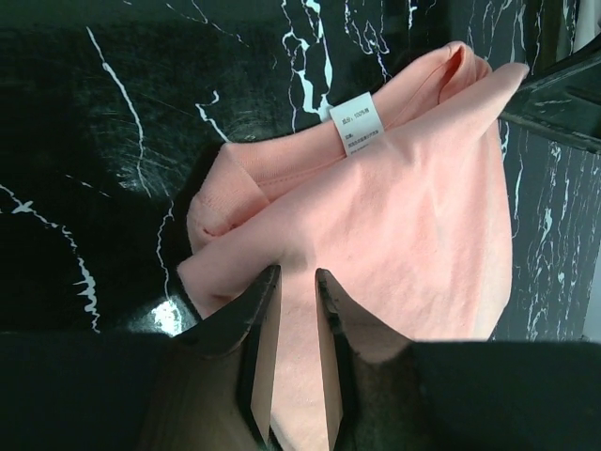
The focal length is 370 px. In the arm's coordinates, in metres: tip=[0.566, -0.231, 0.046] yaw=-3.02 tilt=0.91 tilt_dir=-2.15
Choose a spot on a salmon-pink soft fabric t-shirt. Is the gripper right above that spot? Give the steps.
Salmon-pink soft fabric t-shirt: pixel (406, 216)
Spot straight below the gripper: (297, 276)
Offset right in the picture ≈ 0.067 m
Offset up in the picture ≈ 0.018 m
Picture right, in the arm's axes = (cos(yaw), sin(yaw)) = (cos(-3.02), sin(-3.02)) = (-0.993, -0.121)
Picture up, in the arm's axes = (-sin(yaw), cos(yaw)) = (0.121, -0.993)
Move = offset right × picture right + offset up × picture up = 0.067 × (-0.993, -0.121) + 0.018 × (0.121, -0.993) = (-0.064, -0.026) m
New position = tip + move = (0.566, -0.231) + (-0.064, -0.026) = (0.502, -0.257) m
Distance to move = √((-0.064)² + (-0.026)²) = 0.069 m
Lined up (within 0.02 m)? 0.069 ≥ 0.02, so no
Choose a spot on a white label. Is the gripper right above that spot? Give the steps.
White label: pixel (355, 117)
Spot straight below the gripper: (297, 276)
Offset right in the picture ≈ 0.049 m
Offset up in the picture ≈ 0.066 m
Picture right, in the arm's axes = (cos(yaw), sin(yaw)) = (cos(-3.02), sin(-3.02)) = (-0.993, -0.121)
Picture up, in the arm's axes = (-sin(yaw), cos(yaw)) = (0.121, -0.993)
Move = offset right × picture right + offset up × picture up = 0.049 × (-0.993, -0.121) + 0.066 × (0.121, -0.993) = (-0.041, -0.071) m
New position = tip + move = (0.566, -0.231) + (-0.041, -0.071) = (0.525, -0.302) m
Distance to move = √((-0.041)² + (-0.071)²) = 0.082 m
Lined up (within 0.02 m)? 0.082 ≥ 0.02, so no
